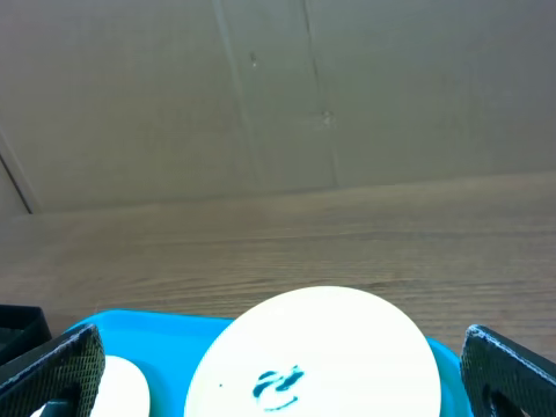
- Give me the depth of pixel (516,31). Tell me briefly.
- About 48.1 centimetres from the camera.
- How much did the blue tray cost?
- Can't tell from the photo.
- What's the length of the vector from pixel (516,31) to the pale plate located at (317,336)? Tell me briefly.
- I get 46.4 centimetres.
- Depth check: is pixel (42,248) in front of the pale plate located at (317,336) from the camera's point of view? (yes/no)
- No
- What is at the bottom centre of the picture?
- It is a round white object, like a plate or lid, with a small teal mark on it.
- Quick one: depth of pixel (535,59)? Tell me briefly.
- 48.7 centimetres from the camera.
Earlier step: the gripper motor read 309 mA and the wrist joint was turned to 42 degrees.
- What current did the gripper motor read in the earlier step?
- The gripper motor read 309 mA.
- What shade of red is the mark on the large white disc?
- It isn't red; it's teal.
